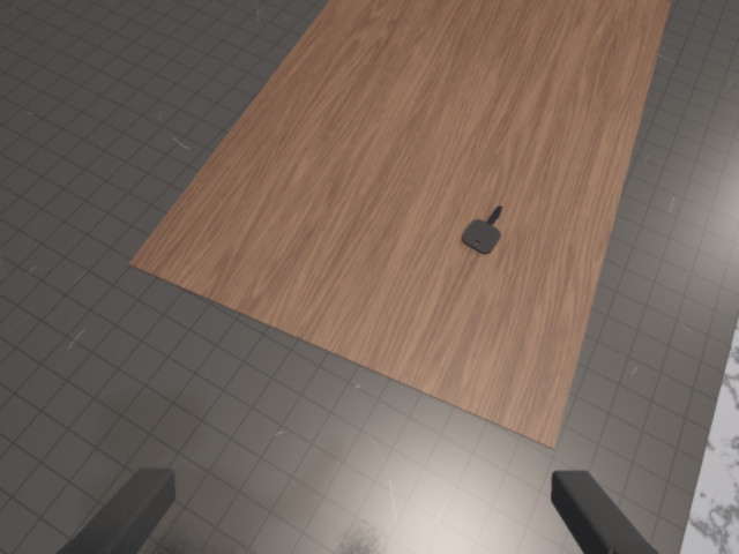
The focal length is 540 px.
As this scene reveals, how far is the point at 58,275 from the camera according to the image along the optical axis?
1.383 feet

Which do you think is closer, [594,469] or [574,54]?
[594,469]

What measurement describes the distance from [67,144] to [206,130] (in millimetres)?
123

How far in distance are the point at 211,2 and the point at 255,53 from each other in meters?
0.096

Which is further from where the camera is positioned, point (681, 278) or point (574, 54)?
point (574, 54)

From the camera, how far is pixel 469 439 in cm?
37.4

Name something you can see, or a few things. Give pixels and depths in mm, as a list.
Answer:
- key [483, 233]: 451 mm

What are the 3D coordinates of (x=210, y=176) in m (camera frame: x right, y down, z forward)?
(-0.140, -0.089, 0.472)

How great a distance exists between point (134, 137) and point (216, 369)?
24.2cm

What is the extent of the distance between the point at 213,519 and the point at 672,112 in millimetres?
547

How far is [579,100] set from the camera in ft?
1.751

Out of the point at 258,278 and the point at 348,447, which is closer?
the point at 348,447

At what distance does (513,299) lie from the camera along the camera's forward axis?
1.397 feet

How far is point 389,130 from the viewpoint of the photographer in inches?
19.88

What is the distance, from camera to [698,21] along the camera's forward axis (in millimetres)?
603

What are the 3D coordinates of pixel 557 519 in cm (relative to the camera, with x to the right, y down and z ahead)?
(12.3, 16.0, 35.2)

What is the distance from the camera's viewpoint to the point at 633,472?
0.368 m

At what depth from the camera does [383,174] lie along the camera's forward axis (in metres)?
0.480
